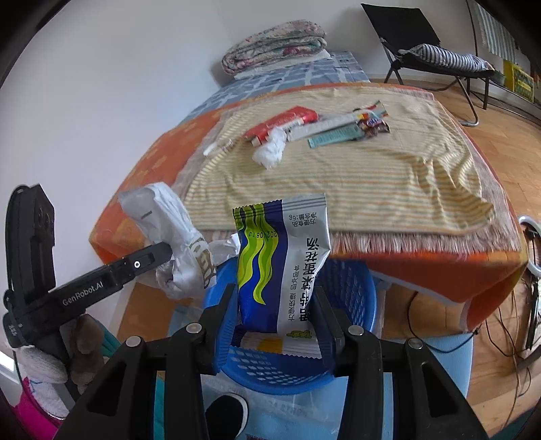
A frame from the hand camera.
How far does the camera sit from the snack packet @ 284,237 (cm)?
12.2

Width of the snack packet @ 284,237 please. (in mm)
50

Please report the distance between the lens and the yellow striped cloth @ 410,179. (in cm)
23.6

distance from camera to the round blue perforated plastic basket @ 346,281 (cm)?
33.4

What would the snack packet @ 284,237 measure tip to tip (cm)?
7.6

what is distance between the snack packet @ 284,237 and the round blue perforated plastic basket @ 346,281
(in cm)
25.6

